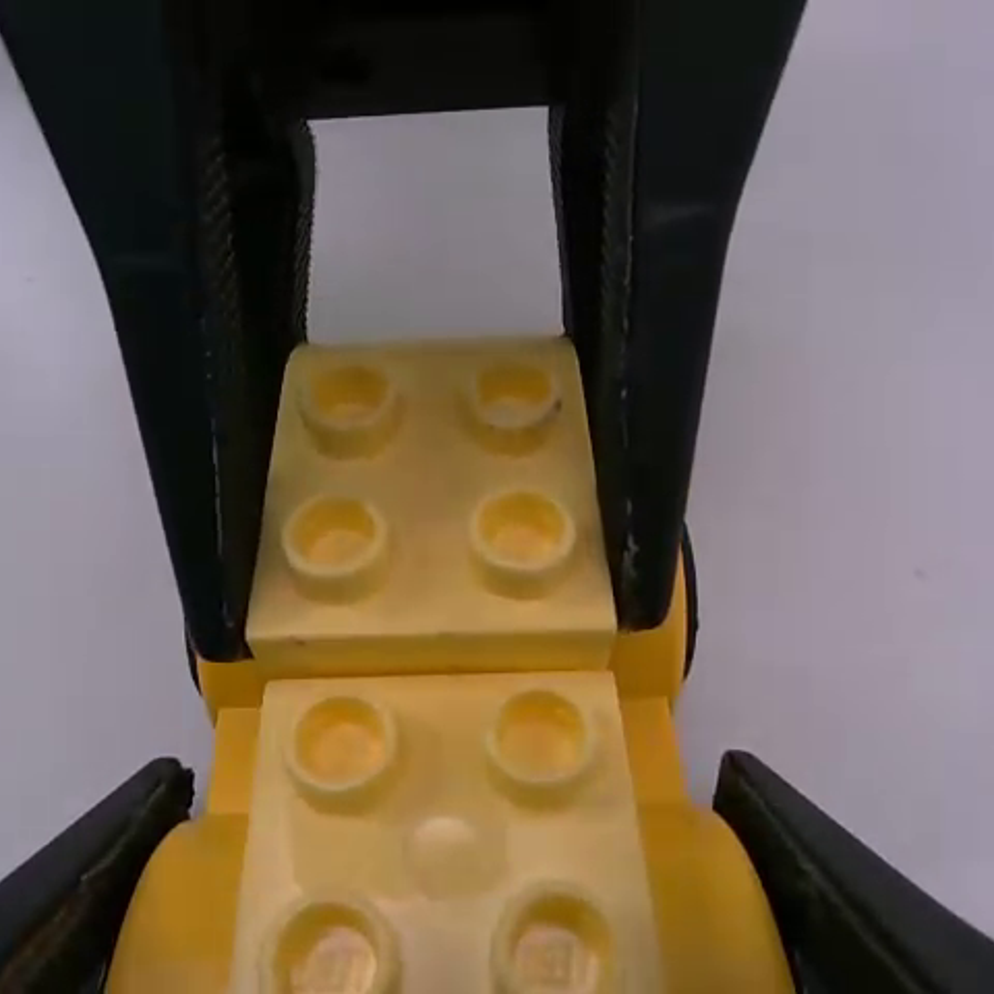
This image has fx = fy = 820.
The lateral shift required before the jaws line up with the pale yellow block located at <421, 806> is 0.3 cm to the left.
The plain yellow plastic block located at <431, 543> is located 3.6 cm from the end effector's fingertips.
